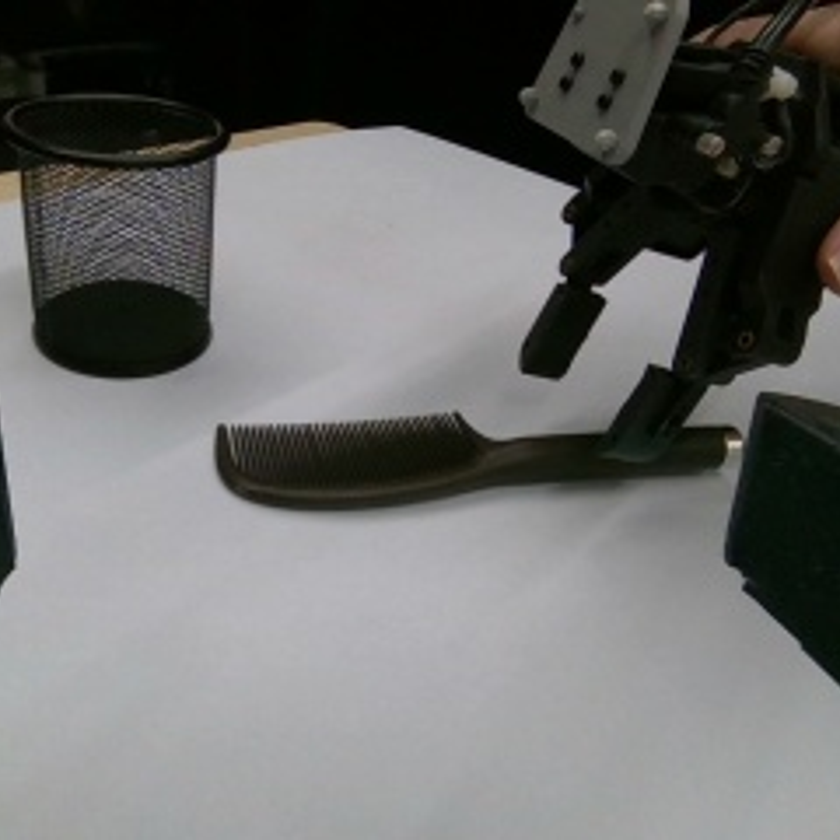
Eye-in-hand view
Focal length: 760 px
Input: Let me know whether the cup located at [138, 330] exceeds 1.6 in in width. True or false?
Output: true
